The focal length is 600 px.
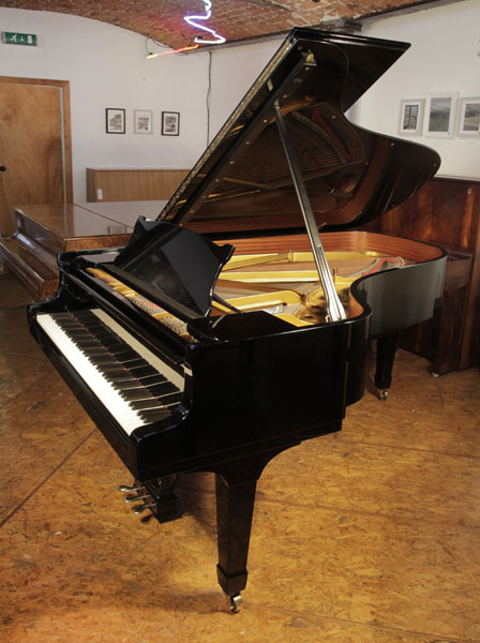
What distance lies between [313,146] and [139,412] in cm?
168

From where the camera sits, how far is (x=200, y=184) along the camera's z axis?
262cm

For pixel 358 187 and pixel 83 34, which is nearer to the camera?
pixel 358 187

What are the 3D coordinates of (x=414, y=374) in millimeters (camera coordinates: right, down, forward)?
(1231, 375, 4211)

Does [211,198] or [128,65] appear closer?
[211,198]

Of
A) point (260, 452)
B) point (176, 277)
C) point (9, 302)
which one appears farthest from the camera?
point (9, 302)

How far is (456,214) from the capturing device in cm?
405

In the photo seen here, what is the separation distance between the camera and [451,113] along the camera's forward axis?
498 centimetres

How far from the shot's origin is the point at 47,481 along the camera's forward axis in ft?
9.14

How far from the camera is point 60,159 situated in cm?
754

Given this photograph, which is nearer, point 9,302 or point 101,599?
point 101,599

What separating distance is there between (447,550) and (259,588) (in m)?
0.81

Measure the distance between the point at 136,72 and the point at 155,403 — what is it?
22.8 ft

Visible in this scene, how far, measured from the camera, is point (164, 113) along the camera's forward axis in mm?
8109

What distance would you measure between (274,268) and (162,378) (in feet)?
5.09

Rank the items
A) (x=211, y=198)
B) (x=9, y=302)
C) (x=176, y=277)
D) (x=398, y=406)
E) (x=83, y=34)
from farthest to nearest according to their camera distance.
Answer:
1. (x=83, y=34)
2. (x=9, y=302)
3. (x=398, y=406)
4. (x=211, y=198)
5. (x=176, y=277)

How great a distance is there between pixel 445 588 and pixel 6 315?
4.20 m

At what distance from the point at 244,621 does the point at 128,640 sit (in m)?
0.39

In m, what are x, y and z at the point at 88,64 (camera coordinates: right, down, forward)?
(-1.88, -3.19, 7.41)

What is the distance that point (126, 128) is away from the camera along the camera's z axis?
311 inches

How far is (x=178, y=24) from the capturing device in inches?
279

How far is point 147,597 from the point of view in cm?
211

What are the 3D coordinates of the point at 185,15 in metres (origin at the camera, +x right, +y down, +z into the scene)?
(-0.60, -3.39, 6.60)
